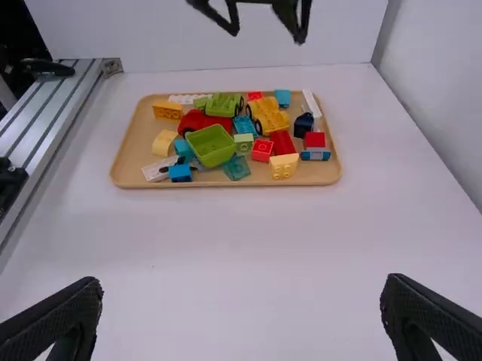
How wide is the red block at 261,150, so I know how far to open the claw, in centimeters?

3cm or so.

teleop here, will the green box at 212,143 fit between the pads at 10cm open? True or false?

True

How far is the green vehicle at 227,105 from me, looking through this camera, in centimeters?

I'd estimate 56cm.

Camera distance of the red block at 261,150, in centimeters?

49cm.

